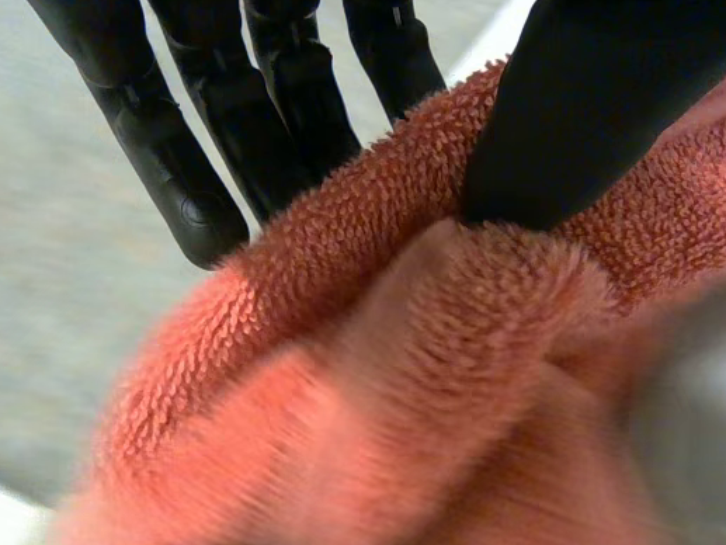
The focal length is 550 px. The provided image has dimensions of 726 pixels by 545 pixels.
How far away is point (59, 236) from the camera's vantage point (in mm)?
521

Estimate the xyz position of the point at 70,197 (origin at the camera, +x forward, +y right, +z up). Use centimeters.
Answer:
(51.9, -27.8, 7.2)

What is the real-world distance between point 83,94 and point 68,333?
230 millimetres

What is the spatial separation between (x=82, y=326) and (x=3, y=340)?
0.226 feet

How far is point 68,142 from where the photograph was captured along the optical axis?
51.1 centimetres

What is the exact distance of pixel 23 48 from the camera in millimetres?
488

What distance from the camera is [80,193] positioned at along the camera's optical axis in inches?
20.51

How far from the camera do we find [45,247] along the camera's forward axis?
0.518 meters

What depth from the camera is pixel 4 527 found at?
52.7 centimetres

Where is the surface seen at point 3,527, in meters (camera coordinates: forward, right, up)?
(0.526, -0.343, -0.243)

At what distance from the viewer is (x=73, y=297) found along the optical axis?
0.532 m

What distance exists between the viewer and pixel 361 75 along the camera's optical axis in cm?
59.1

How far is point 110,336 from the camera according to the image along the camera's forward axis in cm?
54.8

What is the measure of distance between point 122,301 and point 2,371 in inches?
4.97

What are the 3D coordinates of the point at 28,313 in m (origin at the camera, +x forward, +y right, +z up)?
(0.522, -0.319, -0.039)
